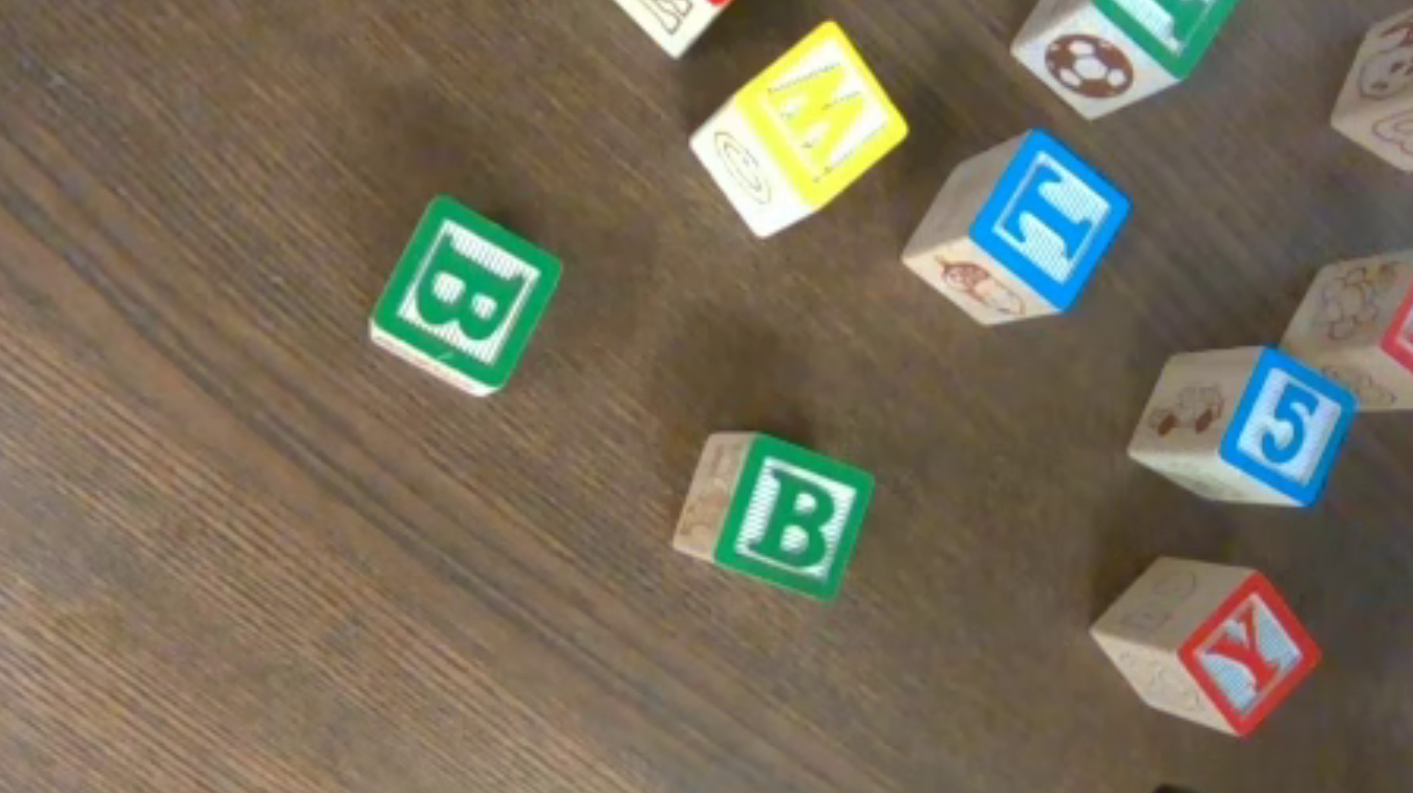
[request] If I flick the blue-lettered cube near (x=1247, y=416) sideways toward whichever left-or-right border of the image is farthest, does it go right or left?
[reply] Left
[request] If you numbered the blue-lettered cube near (x=1247, y=416) and the block near (x=807, y=127) from left to right, which would get number 1: the block near (x=807, y=127) or the blue-lettered cube near (x=1247, y=416)?
[reply] The block
